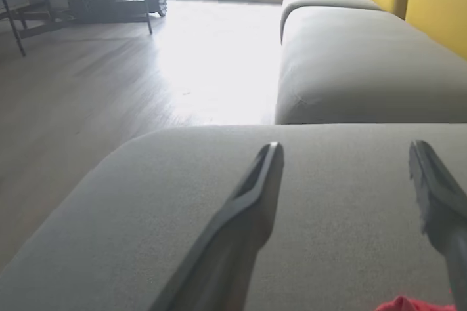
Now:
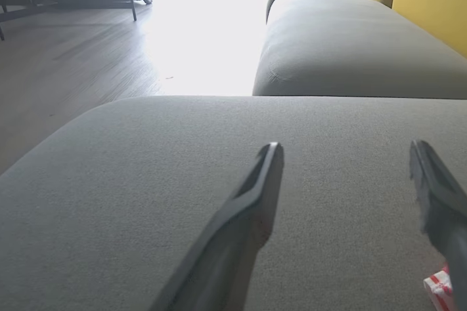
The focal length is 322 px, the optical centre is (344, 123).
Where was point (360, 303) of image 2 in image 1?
out of view
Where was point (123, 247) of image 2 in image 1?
hidden
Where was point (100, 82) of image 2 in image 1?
[120, 98]
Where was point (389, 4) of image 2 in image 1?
[402, 16]
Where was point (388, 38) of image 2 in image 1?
[407, 56]
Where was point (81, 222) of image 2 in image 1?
[135, 274]
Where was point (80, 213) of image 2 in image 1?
[133, 263]
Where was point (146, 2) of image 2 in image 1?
[160, 14]
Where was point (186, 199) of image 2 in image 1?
hidden
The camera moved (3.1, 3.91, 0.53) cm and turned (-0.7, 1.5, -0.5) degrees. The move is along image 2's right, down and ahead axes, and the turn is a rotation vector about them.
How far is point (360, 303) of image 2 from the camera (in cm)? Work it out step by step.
Same point in image 1: out of view, so can't triangulate
Depth ≈ 21.2 cm
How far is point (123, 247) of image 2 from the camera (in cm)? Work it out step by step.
Same point in image 1: hidden, so can't triangulate
Depth ≈ 23.0 cm
